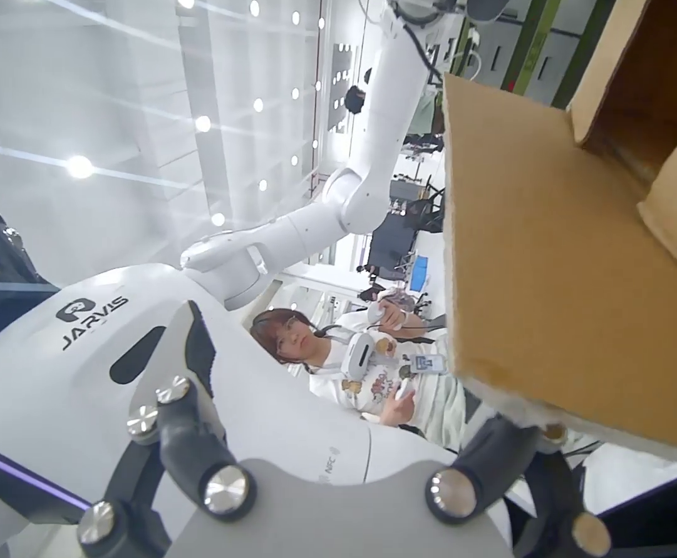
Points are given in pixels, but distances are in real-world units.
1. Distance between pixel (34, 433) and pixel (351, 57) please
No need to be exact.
approximately 7.3 metres
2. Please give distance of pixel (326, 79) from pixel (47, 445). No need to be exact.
approximately 7.3 metres
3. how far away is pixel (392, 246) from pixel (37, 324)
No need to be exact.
approximately 5.0 metres
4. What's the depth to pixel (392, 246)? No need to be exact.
approximately 5.1 metres
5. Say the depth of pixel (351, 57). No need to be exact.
approximately 5.9 metres
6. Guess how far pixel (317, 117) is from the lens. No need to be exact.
approximately 6.5 metres
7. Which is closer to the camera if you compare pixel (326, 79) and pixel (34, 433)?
pixel (34, 433)
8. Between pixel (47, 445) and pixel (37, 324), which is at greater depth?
pixel (37, 324)
